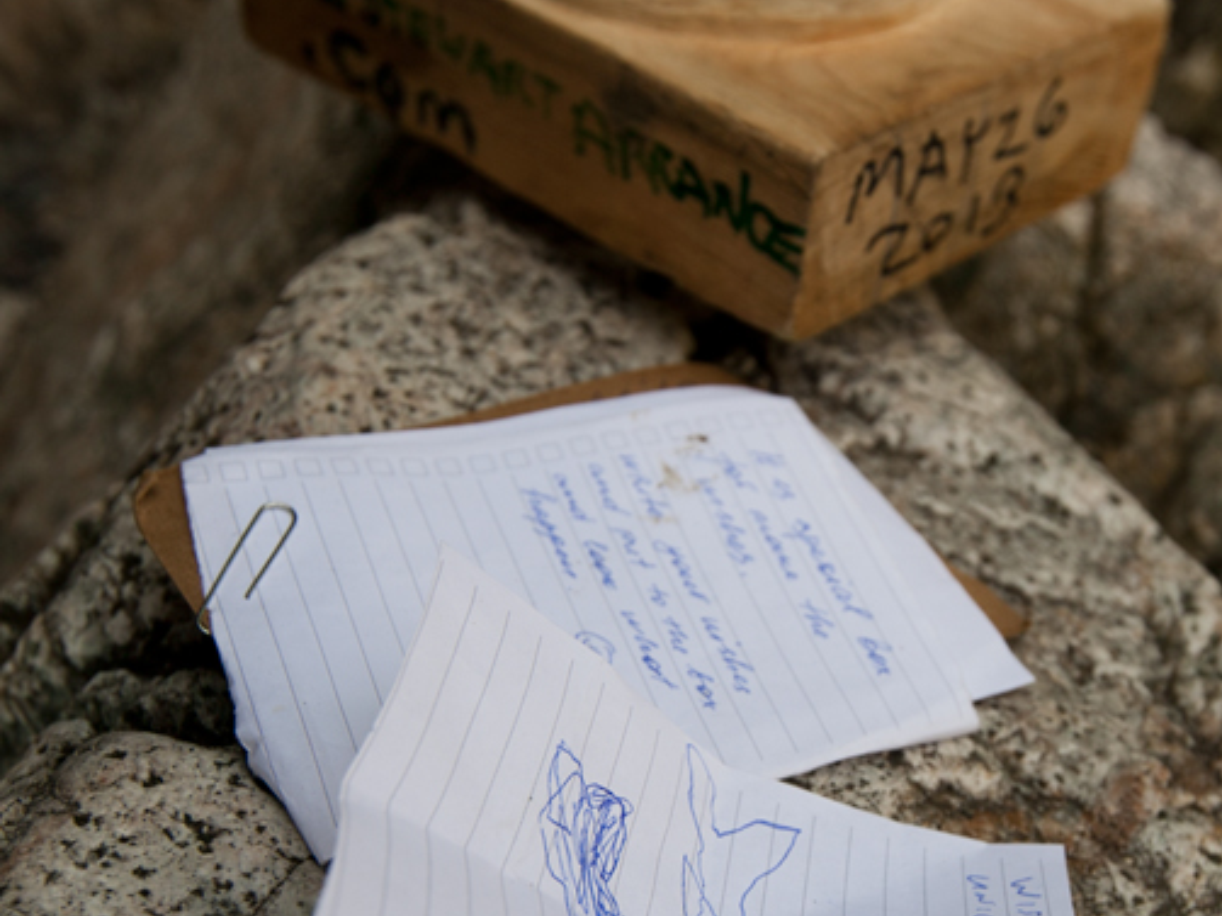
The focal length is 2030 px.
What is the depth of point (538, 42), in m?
0.40
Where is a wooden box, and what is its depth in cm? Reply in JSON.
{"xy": [703, 27], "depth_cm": 39.3}
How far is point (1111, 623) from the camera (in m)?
0.37
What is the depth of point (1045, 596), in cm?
37.4
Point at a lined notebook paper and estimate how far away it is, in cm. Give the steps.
Location: (598, 557)
Edges: (197, 557), (977, 608)
Size in pixels = sqrt((977 - 197)^2 + (608 - 557)^2) = 782 px
Real size: about 13.3 cm
Depth = focal length * real size / size in pixels = 2030 * 13.3 / 782 = 34.5 cm
